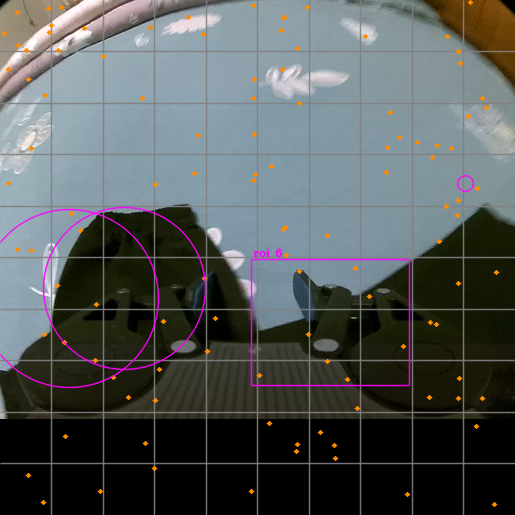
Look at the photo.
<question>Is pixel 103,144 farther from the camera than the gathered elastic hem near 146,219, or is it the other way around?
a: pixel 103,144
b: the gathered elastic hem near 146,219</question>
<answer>a</answer>
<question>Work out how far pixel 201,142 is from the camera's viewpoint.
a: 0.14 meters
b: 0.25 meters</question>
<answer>b</answer>
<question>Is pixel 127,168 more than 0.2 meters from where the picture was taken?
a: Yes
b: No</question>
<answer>a</answer>
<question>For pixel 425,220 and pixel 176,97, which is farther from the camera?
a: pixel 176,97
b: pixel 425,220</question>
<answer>a</answer>
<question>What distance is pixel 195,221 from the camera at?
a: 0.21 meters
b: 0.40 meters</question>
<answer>a</answer>
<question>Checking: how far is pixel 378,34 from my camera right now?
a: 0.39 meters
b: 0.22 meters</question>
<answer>a</answer>
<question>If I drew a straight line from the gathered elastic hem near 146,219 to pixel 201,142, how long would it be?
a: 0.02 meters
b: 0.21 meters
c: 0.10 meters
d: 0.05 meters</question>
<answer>c</answer>
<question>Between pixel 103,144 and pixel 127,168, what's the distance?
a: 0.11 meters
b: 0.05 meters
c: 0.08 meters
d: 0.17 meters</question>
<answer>c</answer>
